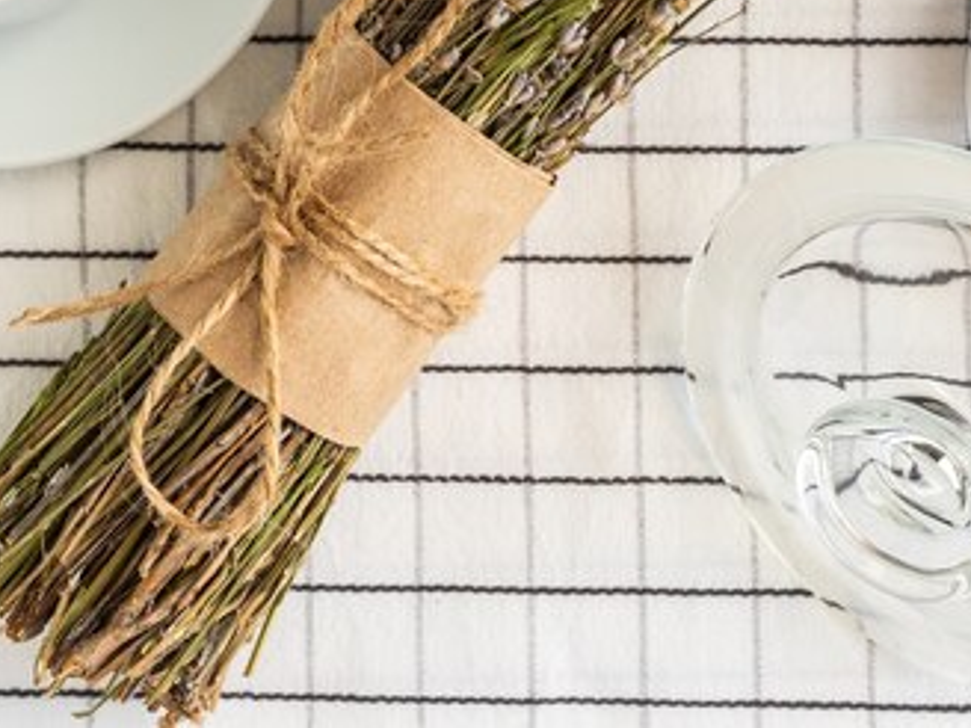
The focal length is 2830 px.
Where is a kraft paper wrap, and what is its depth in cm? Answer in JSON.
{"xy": [383, 199], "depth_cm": 61.4}
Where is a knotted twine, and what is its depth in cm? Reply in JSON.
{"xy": [300, 235], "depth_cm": 61.3}
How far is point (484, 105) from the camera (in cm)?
61.4
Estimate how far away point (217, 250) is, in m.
0.621
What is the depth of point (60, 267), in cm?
67.8
